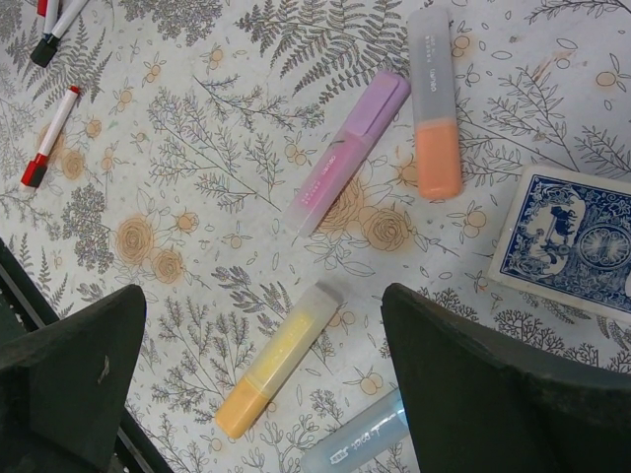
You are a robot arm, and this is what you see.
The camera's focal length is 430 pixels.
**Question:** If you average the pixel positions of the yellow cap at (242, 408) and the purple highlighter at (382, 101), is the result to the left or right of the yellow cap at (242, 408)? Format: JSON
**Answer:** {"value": "right"}

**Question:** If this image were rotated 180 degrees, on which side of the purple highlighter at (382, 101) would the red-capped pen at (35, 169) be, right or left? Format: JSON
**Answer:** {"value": "right"}

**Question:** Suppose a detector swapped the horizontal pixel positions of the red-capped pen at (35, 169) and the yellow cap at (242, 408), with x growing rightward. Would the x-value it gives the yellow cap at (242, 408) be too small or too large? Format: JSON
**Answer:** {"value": "too small"}

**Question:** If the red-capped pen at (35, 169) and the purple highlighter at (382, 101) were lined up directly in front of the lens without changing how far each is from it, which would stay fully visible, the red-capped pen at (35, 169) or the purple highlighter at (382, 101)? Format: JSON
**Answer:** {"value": "the purple highlighter"}

